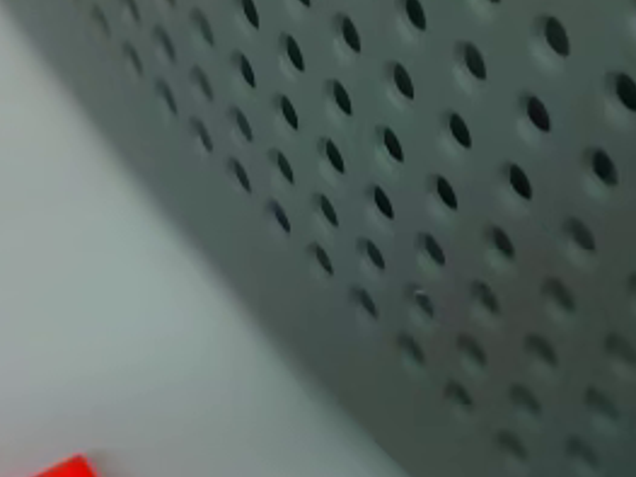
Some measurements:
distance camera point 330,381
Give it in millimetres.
Approximately 224mm
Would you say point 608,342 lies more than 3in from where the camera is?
Yes
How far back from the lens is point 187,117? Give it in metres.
Approximately 0.222m
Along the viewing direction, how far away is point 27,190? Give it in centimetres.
Approximately 26.6cm
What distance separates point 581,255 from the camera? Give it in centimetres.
Approximately 15.8cm
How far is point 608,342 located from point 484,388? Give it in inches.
Approximately 1.1in
